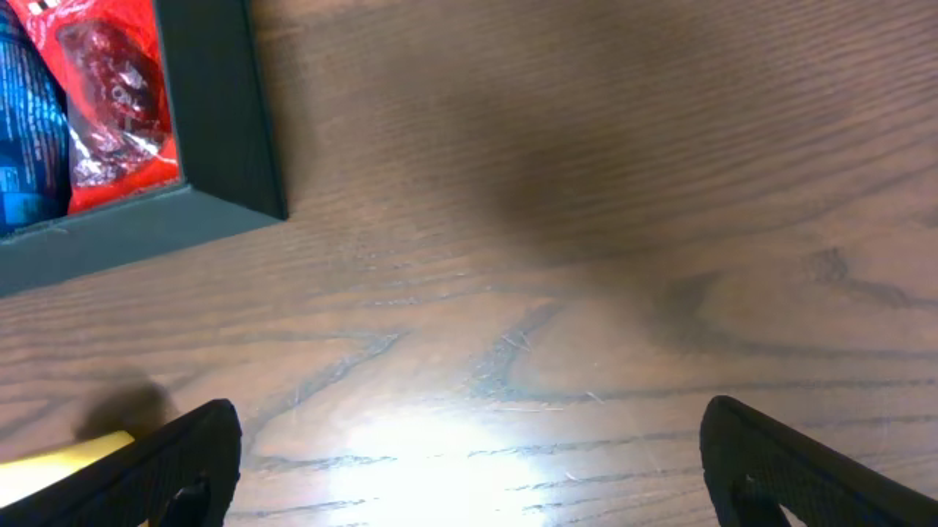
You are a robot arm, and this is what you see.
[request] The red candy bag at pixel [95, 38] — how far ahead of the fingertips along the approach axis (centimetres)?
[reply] 18.0 centimetres forward.
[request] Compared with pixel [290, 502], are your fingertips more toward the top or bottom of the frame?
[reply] The fingertips are nearer the top of the frame than pixel [290, 502].
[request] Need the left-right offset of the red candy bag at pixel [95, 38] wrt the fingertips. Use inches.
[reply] 7.1 inches to the left, more or less.
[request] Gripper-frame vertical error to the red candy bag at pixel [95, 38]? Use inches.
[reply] Move the gripper 2.9 inches up.
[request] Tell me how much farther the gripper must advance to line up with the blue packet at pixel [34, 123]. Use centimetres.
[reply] Roughly 18.7 centimetres ahead of the tips.
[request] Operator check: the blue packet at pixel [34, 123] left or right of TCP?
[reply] Left, judging by the image.
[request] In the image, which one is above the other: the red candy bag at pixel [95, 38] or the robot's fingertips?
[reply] In the image, the red candy bag at pixel [95, 38] is above the robot's fingertips.
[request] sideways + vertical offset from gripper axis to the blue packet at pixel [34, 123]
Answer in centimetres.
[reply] It's 23.2 centimetres to the left and 3.4 centimetres up in the gripper's frame.
